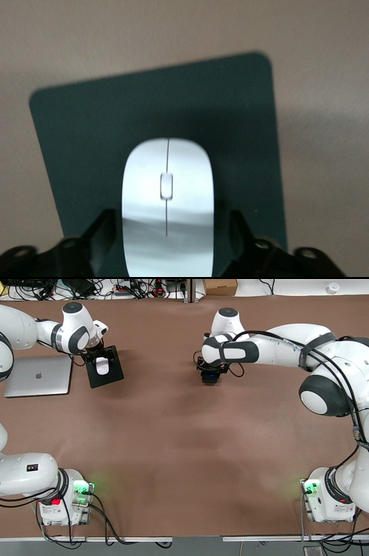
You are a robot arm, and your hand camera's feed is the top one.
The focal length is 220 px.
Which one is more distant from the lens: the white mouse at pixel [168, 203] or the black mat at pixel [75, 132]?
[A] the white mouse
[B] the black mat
[B]
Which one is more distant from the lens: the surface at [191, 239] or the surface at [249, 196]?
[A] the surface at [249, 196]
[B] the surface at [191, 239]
[A]
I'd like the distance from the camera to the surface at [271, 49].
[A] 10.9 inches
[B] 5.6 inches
[B]
